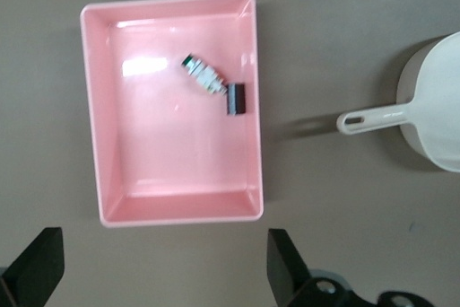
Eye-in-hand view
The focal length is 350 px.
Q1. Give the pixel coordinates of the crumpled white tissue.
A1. Not in frame

Q2. How far does the bin at pixel [104, 124] sit to either side of the jaws? Roughly is fine. Say it as you would aloud.
A2. Left by one hundred seventeen millimetres

